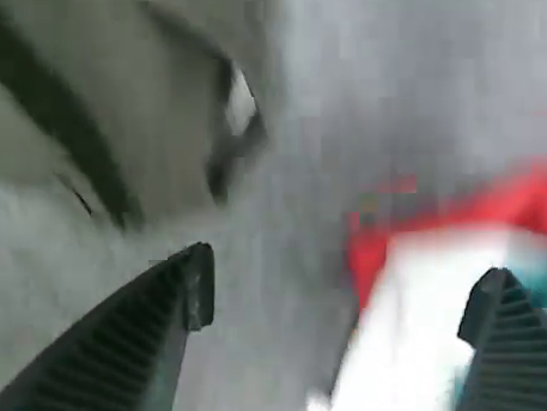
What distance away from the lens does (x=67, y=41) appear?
181 millimetres

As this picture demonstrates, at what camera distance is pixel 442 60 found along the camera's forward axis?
0.232m

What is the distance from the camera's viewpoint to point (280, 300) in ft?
0.783

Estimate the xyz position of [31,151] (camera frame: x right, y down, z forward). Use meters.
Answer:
(-0.086, -0.019, 0.188)

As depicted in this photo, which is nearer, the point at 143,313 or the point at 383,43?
the point at 143,313

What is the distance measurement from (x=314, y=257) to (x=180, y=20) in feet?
0.369

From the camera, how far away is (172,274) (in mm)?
120

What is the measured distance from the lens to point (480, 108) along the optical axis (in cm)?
24.5

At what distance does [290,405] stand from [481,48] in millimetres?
179

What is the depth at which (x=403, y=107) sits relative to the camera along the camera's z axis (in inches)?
9.14

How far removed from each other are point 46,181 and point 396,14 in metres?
0.151

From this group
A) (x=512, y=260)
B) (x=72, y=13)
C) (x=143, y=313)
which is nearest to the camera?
(x=143, y=313)

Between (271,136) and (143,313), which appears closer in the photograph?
(143,313)

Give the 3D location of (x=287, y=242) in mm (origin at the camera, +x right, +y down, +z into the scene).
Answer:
(6, 16, 232)

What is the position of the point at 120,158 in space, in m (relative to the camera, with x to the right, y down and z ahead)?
(-0.057, -0.017, 0.199)

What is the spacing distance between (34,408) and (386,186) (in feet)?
0.605

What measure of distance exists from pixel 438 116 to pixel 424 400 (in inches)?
4.65

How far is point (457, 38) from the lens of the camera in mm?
232

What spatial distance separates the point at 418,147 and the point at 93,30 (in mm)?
142

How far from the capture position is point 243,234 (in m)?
0.224

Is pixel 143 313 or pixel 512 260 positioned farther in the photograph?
pixel 512 260

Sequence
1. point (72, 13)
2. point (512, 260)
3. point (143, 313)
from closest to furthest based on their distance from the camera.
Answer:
point (143, 313)
point (72, 13)
point (512, 260)

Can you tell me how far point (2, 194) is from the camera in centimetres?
19.0
